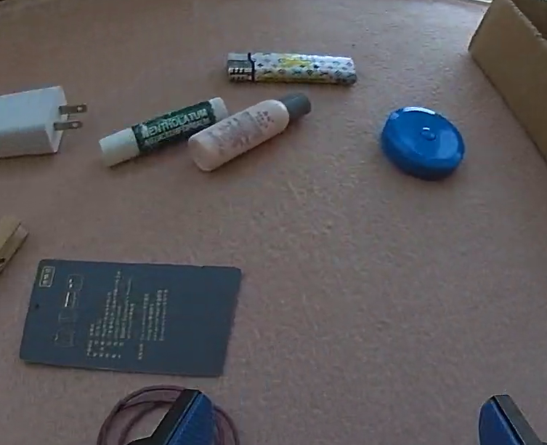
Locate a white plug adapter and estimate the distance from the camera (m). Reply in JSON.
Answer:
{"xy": [25, 121], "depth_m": 0.213}

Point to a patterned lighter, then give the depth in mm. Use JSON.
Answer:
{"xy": [290, 68], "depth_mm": 268}

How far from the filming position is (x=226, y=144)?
0.221 m

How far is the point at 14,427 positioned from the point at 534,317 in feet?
0.846

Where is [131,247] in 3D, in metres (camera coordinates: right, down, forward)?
(-0.067, 0.010, 0.203)

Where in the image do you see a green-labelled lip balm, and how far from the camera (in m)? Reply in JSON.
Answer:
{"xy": [165, 131], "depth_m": 0.227}

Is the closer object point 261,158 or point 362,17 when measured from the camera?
point 261,158

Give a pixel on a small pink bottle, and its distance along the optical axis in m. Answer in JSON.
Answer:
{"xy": [245, 131], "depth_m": 0.226}

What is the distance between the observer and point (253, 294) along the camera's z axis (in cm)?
19.6

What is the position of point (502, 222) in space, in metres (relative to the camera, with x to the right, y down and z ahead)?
(0.131, -0.003, 0.234)

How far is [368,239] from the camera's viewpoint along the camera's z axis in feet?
0.714

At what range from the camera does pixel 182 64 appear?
277 millimetres

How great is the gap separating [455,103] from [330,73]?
0.091m

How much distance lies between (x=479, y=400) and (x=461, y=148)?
0.474 ft

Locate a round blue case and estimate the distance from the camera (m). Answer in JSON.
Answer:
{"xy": [423, 143], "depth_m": 0.240}

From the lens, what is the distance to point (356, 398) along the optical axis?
0.174m

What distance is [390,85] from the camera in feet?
0.940

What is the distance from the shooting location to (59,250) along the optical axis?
19.9 cm

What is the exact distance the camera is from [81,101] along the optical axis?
9.95 inches

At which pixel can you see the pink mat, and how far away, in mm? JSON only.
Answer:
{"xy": [344, 289], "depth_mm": 202}

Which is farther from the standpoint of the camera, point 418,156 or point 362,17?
point 362,17

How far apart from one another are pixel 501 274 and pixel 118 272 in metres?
0.193

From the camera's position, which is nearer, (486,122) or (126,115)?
(126,115)
